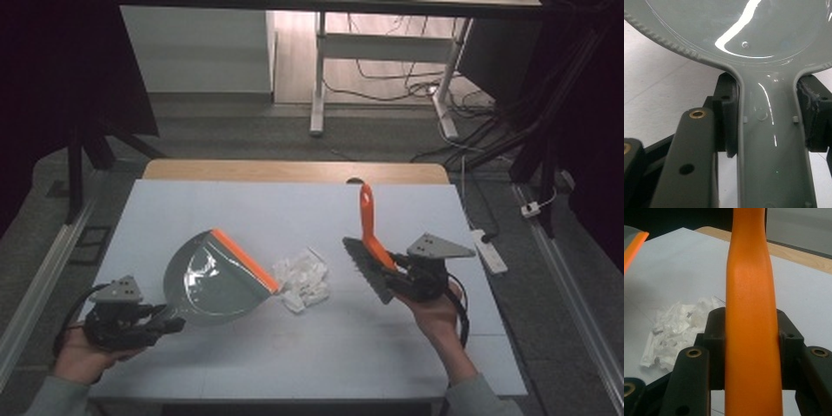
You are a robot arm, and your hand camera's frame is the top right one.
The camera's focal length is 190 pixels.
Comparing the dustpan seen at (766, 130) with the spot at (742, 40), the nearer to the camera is the dustpan seen at (766, 130).
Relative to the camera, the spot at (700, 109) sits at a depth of 8.4 cm.
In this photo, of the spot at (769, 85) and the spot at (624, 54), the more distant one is the spot at (624, 54).
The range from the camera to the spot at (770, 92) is 9.8 cm.
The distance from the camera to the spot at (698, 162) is 5.7 cm.
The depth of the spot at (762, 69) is 10.8 cm.
